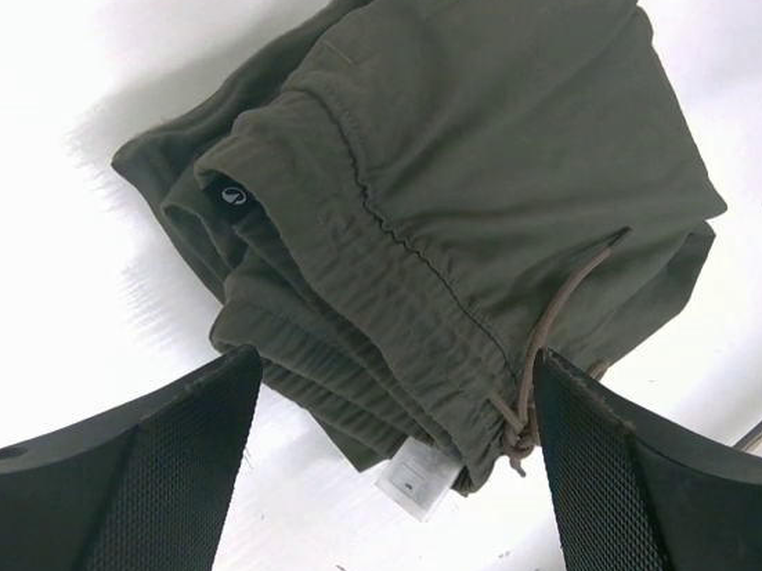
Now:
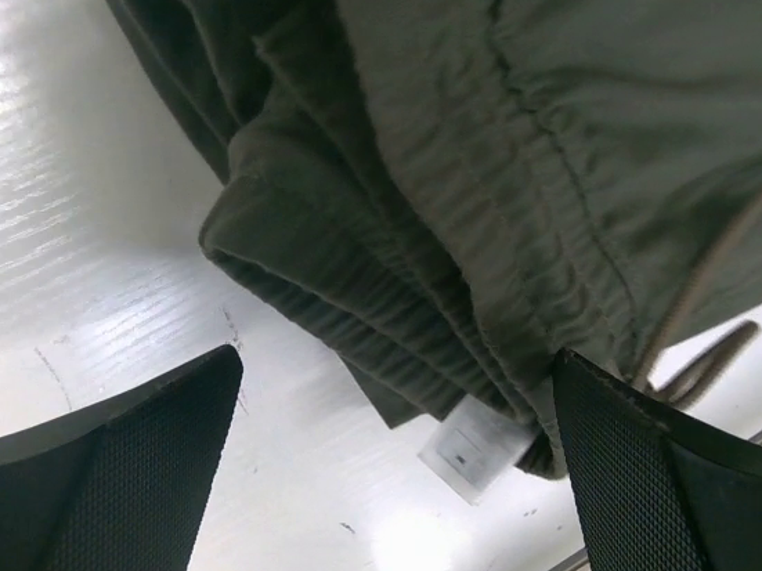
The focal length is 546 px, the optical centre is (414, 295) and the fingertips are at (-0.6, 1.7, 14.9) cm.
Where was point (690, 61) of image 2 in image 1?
[502, 198]
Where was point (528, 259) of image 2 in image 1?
[419, 329]
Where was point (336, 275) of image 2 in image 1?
[297, 353]
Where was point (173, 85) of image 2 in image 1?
[193, 254]
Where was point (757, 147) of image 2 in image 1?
[575, 239]
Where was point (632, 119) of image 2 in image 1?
[473, 236]
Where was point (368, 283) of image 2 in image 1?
[319, 359]
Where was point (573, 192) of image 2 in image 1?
[441, 285]
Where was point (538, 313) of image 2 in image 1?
[437, 364]
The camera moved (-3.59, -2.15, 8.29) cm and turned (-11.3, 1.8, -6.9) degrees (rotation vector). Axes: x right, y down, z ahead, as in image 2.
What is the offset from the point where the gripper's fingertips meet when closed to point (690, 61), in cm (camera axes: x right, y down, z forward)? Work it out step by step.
In image 1: (502, 198)
Lens distortion: small
With the camera's turn undone = (502, 198) rotated by (11.3, -1.8, 6.9) degrees = (507, 94)
Parallax in x = 507 − 690 = -183 px
Pixels from centre = 507 − 414 = 93 px
Depth = (focal length × move right − pixels from centre × move ahead) / parallax = (546 × (-3.59) − 93 × 8.29) / (-183) = (-1960.14 − 770.97) / (-183) = -2731.11 / (-183) = 14.9 cm
Right of the camera = (x − centre x) × depth / focal length = (690 − 414) × 14.9 / 546 = 7.5 cm
Down from the camera = (y − centre y) × depth / focal length = (61 − 295) × 14.9 / 546 = -6.4 cm
Offset = (right, down, depth) − fingertips = (7.5, -6.4, 14.9) − (-0.6, 1.7, 14.9) = (8.1, -8.1, 0.0) cm
Between the fingers? no
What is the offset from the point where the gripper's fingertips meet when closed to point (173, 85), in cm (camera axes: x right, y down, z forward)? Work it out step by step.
In image 1: (193, 254)
Lens distortion: small, but the point shifts too little to triangulate reliably
Depth ≈ 13.3 cm
Right of the camera ≈ -6.0 cm
Down from the camera ≈ -5.2 cm
Offset = (right, down, depth) − fingertips = (-6.0, -5.2, 13.3) − (-0.6, 1.7, 14.9) = (-5.4, -6.9, -1.6) cm
Between the fingers? no
